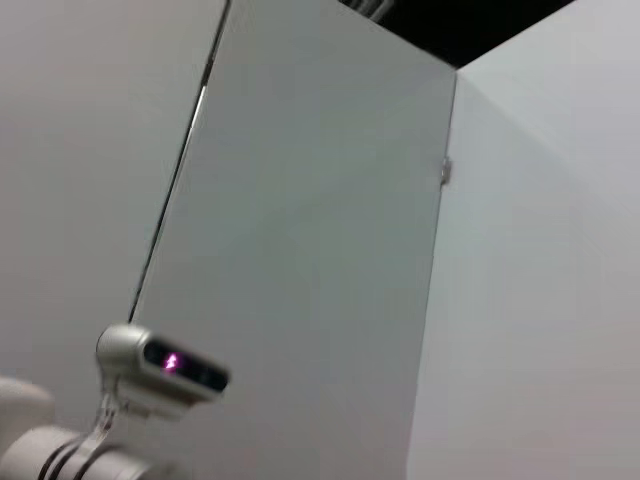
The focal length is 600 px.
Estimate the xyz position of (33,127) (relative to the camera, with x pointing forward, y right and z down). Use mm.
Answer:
(698, -334, -130)

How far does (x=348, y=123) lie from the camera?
90.0 centimetres

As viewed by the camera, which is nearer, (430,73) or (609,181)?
(609,181)

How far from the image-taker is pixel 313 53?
0.893 m

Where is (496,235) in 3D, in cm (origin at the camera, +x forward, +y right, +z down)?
(83.5, 23.3, -0.8)

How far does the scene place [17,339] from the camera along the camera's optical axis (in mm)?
646

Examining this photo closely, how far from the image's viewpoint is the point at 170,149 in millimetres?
765

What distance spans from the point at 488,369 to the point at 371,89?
1.475 feet

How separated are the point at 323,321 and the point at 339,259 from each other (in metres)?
0.092

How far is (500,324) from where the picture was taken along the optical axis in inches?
30.64

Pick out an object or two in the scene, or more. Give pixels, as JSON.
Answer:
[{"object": "purple light", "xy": [171, 360]}]

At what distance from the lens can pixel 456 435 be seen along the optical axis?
0.781m

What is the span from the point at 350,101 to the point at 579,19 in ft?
1.097

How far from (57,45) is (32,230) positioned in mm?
227

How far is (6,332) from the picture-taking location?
2.109 feet

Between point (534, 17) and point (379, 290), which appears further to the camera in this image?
point (534, 17)

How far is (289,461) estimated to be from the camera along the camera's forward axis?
753 mm

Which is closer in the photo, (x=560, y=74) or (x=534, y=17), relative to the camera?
(x=560, y=74)
